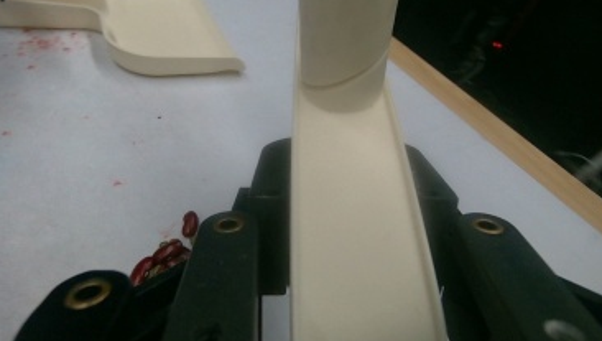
Input: What distance separates the spot at pixel [129, 247] from the spot at pixel [23, 0], in inches?
Output: 8.7
Input: What's the depth to the spot at pixel [591, 93], in inches?
Output: 51.9
Input: Length of the straight line joining the spot at pixel [523, 200] and the spot at pixel [203, 139], in inches?
Output: 10.2
Input: Is the spot at pixel [203, 139] or is the spot at pixel [523, 200] the farther one from the camera?
Output: spot at pixel [523, 200]
